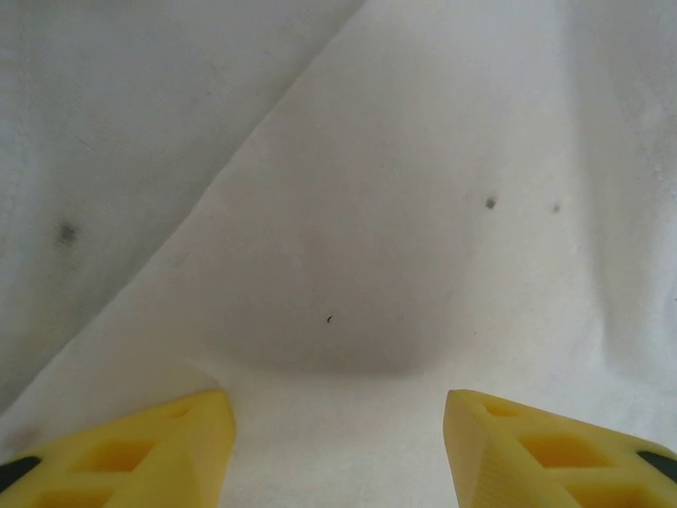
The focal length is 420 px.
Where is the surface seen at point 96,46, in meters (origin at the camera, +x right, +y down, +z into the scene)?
(-0.039, -0.035, 0.069)

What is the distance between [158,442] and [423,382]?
68 millimetres

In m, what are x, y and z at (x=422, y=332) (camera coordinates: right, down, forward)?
(0.023, 0.020, 0.107)

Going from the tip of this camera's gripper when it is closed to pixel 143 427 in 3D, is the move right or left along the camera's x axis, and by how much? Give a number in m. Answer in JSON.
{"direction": "left", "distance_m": 0.035}

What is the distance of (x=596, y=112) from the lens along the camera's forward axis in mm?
108

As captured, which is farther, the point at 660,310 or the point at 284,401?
the point at 660,310

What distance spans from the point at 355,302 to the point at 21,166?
0.070 metres

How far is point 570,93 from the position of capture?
104mm

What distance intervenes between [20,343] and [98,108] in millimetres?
45

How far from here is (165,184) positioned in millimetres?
78

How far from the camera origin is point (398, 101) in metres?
0.089

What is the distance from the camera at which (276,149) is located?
0.083m

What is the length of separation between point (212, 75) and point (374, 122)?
1.34 inches

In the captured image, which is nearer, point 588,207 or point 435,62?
point 435,62

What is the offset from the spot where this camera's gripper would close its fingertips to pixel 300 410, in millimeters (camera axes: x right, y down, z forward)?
(-8, 2, 7)

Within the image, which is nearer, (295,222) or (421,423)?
(295,222)

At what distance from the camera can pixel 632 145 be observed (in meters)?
0.116

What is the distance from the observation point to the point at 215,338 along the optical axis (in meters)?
0.088

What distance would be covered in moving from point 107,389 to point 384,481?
0.252 ft

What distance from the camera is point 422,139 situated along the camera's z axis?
0.306 ft

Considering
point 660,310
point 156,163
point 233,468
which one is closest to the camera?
point 156,163

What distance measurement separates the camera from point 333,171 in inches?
3.47

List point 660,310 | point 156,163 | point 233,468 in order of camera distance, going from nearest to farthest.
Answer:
point 156,163 < point 233,468 < point 660,310

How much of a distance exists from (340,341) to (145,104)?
6.4cm

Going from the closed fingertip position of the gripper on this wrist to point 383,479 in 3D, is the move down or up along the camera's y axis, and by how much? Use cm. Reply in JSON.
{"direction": "down", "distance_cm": 2.7}

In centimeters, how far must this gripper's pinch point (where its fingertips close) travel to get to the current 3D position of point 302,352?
1.5

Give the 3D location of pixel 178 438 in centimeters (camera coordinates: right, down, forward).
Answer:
(-2.6, 3.1, 7.0)
